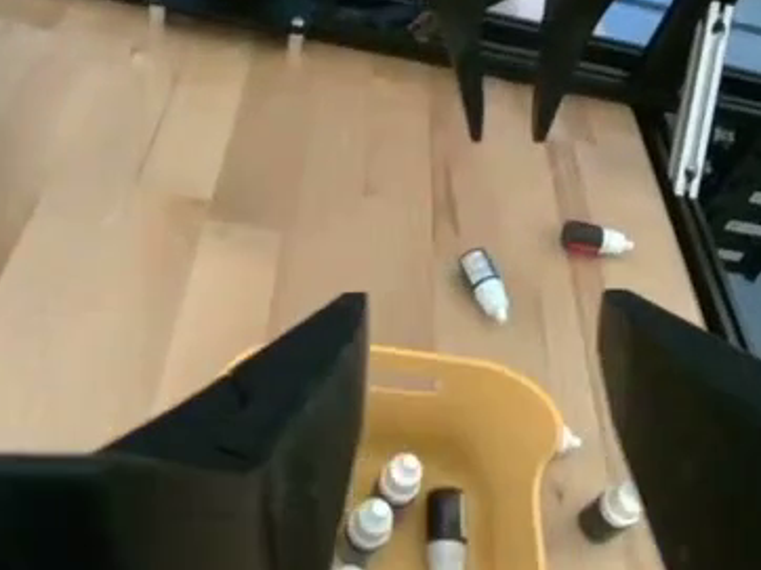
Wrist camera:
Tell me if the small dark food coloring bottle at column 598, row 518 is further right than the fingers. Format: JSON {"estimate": true}
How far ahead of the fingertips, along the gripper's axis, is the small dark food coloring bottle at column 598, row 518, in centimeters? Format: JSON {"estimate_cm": 16.0}
